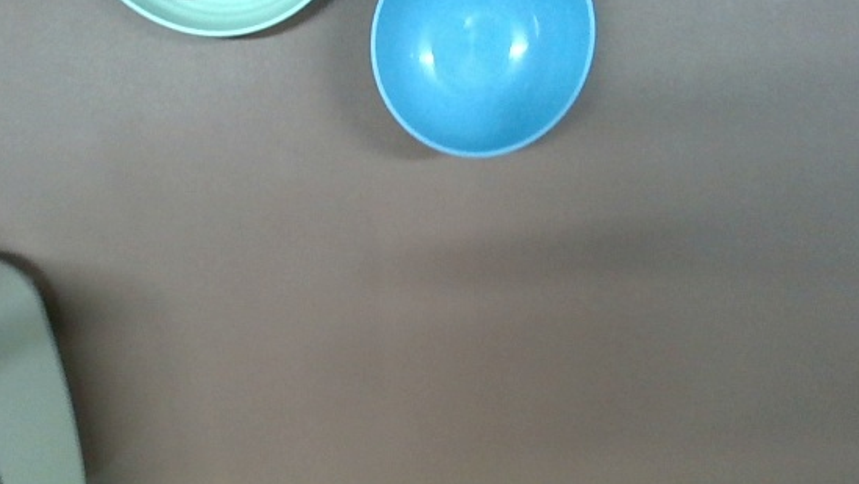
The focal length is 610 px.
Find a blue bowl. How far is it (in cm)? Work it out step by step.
Position in the image: (482, 35)
Endpoints: (371, 39), (595, 39)
Size in pixels = 595 - 371 = 224 px
Real size ≈ 13.7 cm
Depth = focal length * real size / size in pixels = 610 * 13.7 / 224 = 37.3 cm
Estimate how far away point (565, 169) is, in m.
0.448
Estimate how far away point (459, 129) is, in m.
0.409
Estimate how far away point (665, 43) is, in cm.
41.7
